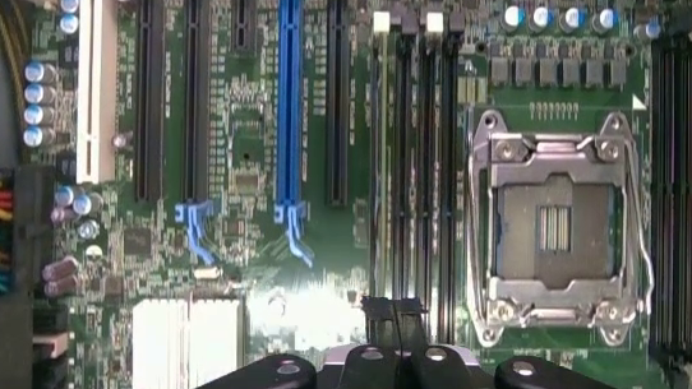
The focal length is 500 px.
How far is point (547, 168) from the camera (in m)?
0.217
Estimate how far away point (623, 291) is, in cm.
22.0
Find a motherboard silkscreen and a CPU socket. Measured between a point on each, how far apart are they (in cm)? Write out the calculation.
Motherboard silkscreen: at (215, 267), depth ≈ 22.2 cm
CPU socket: at (556, 254), depth ≈ 22.1 cm
Difference in the image plane ≈ 15.1 cm
Depth difference = 22.2 − 22.1 = 0.1 cm
Total distance = √(difference in the image plane² + depth difference²) = √(15.1² + 0.1²) = 15.1 cm
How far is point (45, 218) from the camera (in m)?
0.212
